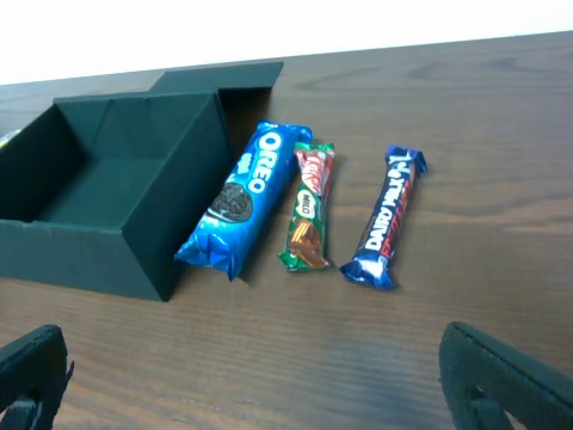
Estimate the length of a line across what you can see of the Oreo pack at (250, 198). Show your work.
Actual size ~ 4.1 cm
Edges: (225, 182), (270, 211)
Size in pixels = sqrt((270 - 225)**2 + (211 - 182)**2) = 54 px
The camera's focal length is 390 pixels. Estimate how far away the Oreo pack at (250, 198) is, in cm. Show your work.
Depth = focal length * actual size / size in pixels = 390 * 4.1 / 54 = 29.6 cm
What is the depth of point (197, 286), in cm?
29.9
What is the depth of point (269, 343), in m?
0.252
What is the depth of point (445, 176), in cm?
33.0
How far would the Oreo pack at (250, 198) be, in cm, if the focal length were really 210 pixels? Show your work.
Depth = focal length * actual size / size in pixels = 210 * 4.1 / 54 = 15.9 cm
